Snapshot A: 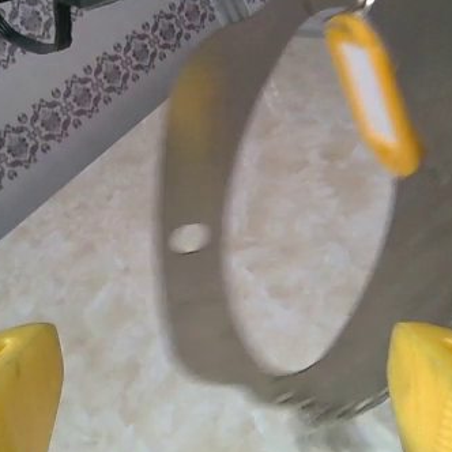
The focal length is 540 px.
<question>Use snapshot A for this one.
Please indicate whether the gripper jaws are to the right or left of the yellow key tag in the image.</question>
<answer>left</answer>
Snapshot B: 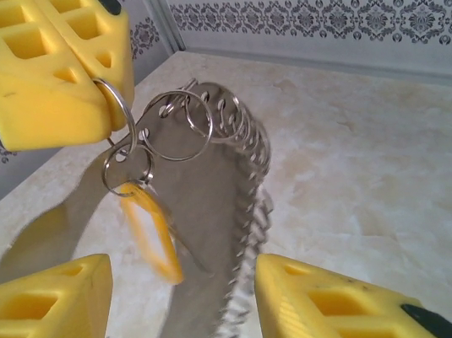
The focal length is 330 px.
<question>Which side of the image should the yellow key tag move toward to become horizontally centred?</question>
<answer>right</answer>
